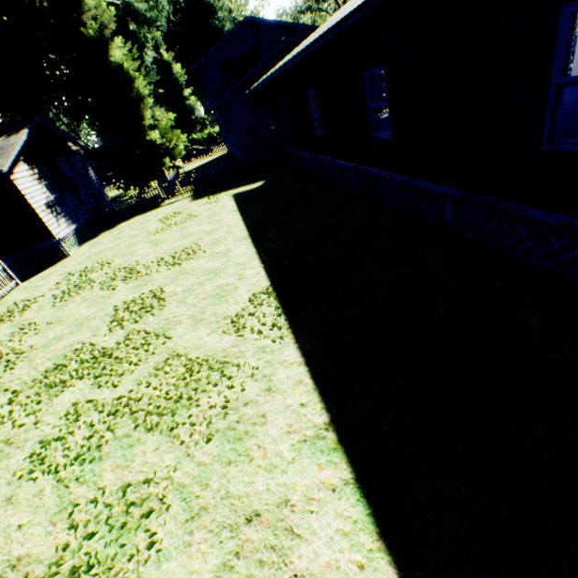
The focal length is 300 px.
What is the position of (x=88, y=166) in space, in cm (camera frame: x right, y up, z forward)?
(-1482, 903, 2232)

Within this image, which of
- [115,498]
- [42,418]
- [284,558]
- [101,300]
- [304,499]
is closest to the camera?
[284,558]

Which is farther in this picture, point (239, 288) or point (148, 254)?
point (148, 254)

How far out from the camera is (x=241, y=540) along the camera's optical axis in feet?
10.3

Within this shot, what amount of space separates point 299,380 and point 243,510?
1.79 m

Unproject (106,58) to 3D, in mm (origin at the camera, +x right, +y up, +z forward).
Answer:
(-11919, 15034, 19643)

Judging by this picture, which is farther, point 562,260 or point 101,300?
point 101,300

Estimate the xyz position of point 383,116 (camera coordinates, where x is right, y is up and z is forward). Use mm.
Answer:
(5920, 10775, 18645)

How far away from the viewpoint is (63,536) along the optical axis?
3720 mm

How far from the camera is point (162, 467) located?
4.10 m

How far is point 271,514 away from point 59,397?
5.22 m

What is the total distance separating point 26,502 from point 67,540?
3.87ft

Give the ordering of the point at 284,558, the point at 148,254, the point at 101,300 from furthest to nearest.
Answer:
1. the point at 148,254
2. the point at 101,300
3. the point at 284,558

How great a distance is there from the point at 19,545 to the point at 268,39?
34882mm

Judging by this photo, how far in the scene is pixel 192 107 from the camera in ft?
176

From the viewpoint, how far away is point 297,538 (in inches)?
119

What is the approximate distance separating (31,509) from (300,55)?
10.8 meters

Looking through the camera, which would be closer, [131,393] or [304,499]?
[304,499]

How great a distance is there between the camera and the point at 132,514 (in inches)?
145

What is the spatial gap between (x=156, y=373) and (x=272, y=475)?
10.4 ft

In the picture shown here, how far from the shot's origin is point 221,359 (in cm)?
559

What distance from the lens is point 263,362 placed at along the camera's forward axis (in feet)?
17.1

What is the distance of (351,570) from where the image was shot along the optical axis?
8.87ft
